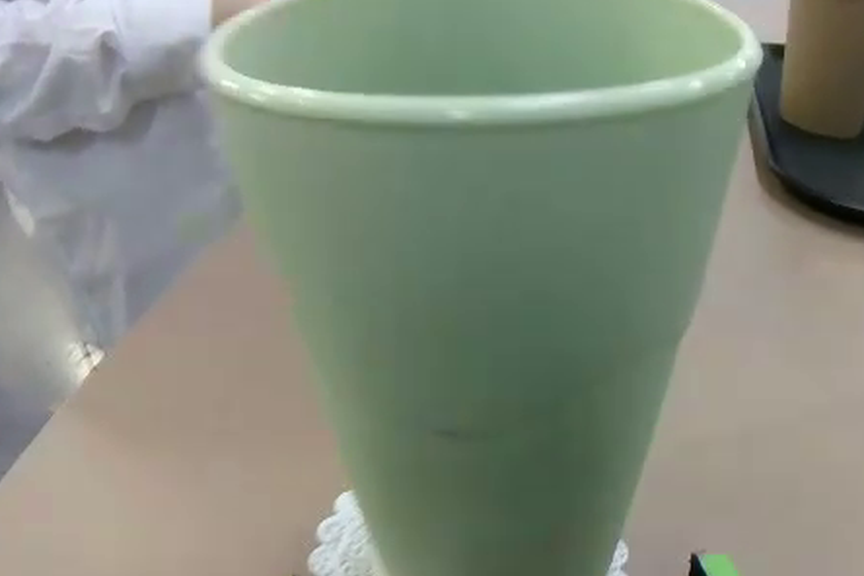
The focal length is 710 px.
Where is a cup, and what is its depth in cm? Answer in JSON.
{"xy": [481, 279], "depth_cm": 8.6}
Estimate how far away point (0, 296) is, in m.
1.781
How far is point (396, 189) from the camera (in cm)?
7.7
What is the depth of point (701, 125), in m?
0.083
